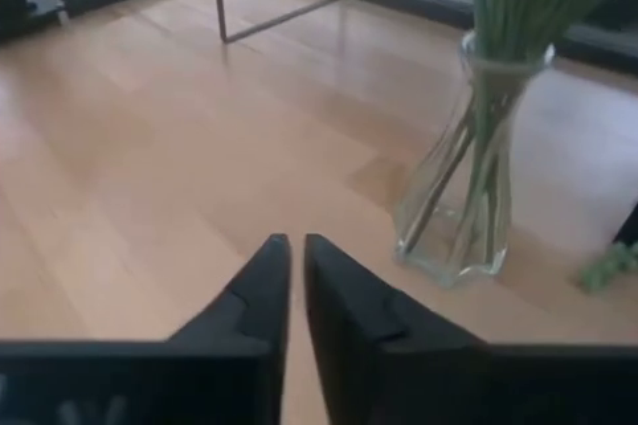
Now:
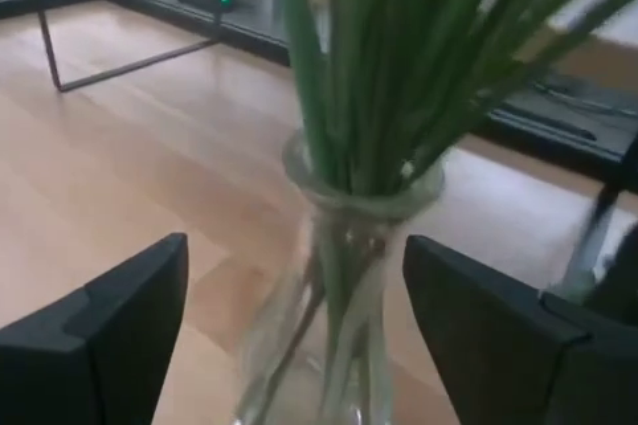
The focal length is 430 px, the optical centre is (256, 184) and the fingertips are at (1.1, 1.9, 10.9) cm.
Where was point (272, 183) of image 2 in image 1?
[404, 105]
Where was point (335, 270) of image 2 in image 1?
[483, 116]
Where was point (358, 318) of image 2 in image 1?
[493, 153]
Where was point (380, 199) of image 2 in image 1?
[516, 63]
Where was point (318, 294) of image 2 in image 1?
[470, 135]
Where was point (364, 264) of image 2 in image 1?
[503, 111]
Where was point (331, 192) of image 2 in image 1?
[485, 61]
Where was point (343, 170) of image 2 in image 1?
[495, 47]
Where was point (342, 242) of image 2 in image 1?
[488, 97]
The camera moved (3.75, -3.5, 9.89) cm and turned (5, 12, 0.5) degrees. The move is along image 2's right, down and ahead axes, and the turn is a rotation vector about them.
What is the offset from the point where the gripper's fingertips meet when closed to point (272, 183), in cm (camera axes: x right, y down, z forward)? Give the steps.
Same point in image 1: (404, 105)
Lens distortion: small
With the camera's turn undone = (404, 105) rotated by (-5, -12, -0.5) degrees = (307, 145)
Parallax in y = 145 - 183 = -38 px
Pixels from centre = 145 - 184 = -39 px
Depth = (focal length · move down - pixels from centre · move ahead) / parallax = (430 · (-3.5) - (-39) · 9.89) / (-38) = (-1505 - (-385.71)) / (-38) = -1119.29 / (-38) = 29.5 cm
Right of the camera = (x - centre x) · depth / focal length = (272 - 256) · 29.5 / 430 = 1.1 cm
Down from the camera = (y - centre y) · depth / focal length = (183 - 184) · 29.5 / 430 = -0.1 cm
Offset = (right, down, depth) - fingertips = (1.1, -0.1, 29.5) - (1.1, 1.9, 10.9) = (0.0, -2.0, 18.6) cm
Between the fingers? no
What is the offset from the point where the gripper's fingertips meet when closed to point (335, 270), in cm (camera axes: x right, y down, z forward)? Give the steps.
Same point in image 1: (483, 116)
Lens distortion: small
With the camera's turn undone = (483, 116) rotated by (-5, -12, -0.5) degrees = (376, 157)
Parallax in y = 157 - 270 = -113 px
Pixels from centre = 157 - 184 = -27 px
Depth = (focal length · move down - pixels from centre · move ahead) / parallax = (430 · (-3.5) - (-27) · 9.89) / (-113) = (-1505 - (-267.03)) / (-113) = -1237.97 / (-113) = 11.0 cm
Right of the camera = (x - centre x) · depth / focal length = (335 - 256) · 11.0 / 430 = 2.0 cm
Down from the camera = (y - centre y) · depth / focal length = (270 - 184) · 11.0 / 430 = 2.2 cm
Offset = (right, down, depth) - fingertips = (2.0, 2.2, 11.0) - (1.1, 1.9, 10.9) = (0.9, 0.3, 0.1) cm
Between the fingers? yes
